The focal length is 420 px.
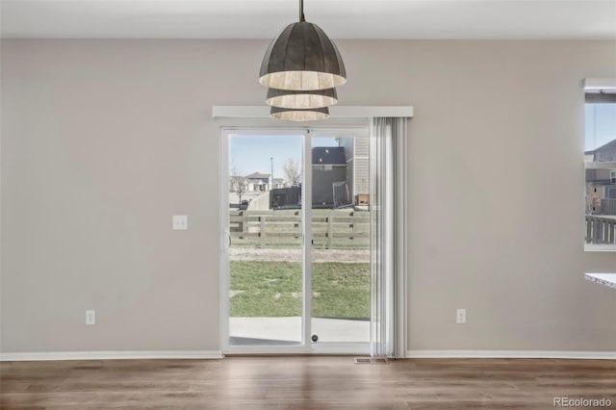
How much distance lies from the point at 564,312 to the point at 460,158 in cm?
162

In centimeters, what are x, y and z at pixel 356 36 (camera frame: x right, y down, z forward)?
(41, -143, 354)

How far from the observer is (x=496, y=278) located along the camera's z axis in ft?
12.0

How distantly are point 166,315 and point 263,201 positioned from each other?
129 centimetres

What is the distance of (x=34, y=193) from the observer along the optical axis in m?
3.61

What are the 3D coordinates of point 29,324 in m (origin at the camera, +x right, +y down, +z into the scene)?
(-2.40, 1.03, 3.61)

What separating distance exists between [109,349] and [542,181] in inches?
159

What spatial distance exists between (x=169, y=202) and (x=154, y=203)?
0.13 m

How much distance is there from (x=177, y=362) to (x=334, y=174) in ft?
6.89

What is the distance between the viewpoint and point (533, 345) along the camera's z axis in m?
3.65

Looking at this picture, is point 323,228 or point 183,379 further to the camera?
point 323,228

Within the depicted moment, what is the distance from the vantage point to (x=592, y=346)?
3.64m

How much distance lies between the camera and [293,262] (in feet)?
12.4

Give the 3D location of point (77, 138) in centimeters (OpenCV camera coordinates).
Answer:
(-199, -58, 362)

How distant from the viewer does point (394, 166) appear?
141 inches

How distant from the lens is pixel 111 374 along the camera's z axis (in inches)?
129

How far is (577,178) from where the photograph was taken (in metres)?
3.63

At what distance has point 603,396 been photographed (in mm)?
2947

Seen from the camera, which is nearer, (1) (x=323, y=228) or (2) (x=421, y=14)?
(2) (x=421, y=14)

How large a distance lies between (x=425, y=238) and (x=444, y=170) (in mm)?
608
